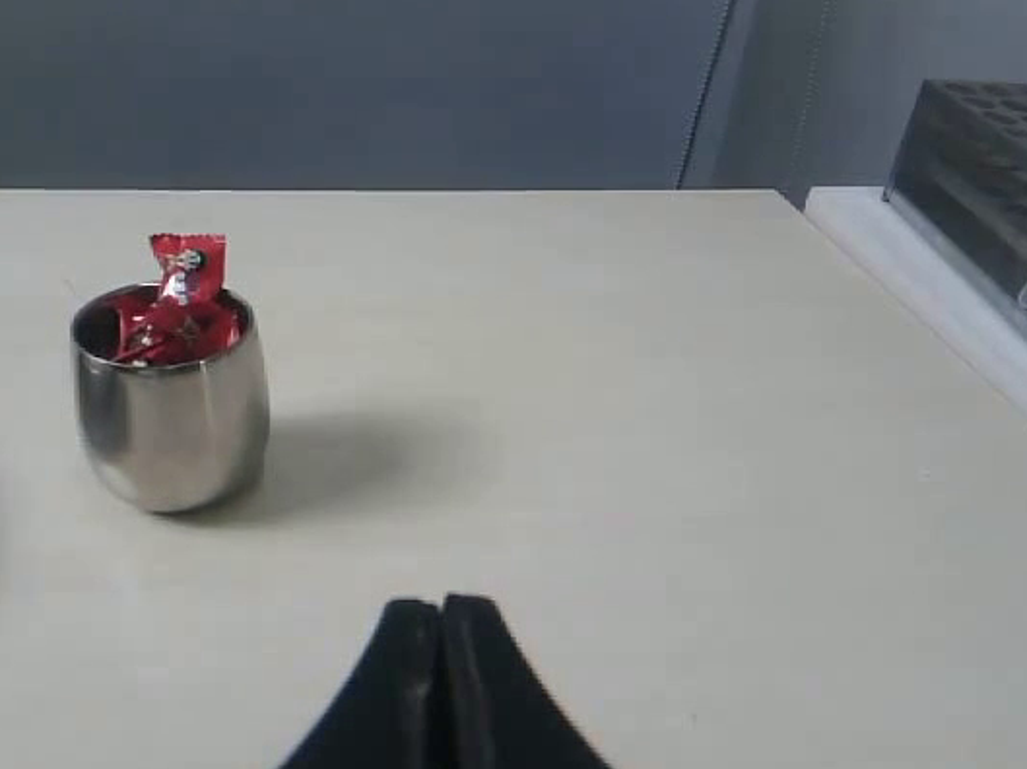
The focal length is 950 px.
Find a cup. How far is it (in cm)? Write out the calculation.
Position in the image: (173, 422)
Edge pixels: (76, 403), (266, 391)
Size in the image = √((266 − 76)² + (403 − 391)²) = 190 px
Real size ≈ 6.9 cm
Distance = focal length × real size / size in the image = 950 × 6.9 / 190 = 34.5 cm
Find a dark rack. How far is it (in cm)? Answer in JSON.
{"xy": [993, 169], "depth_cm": 56.1}
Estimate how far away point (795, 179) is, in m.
1.01
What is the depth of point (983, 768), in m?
0.32
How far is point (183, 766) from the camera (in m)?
0.30
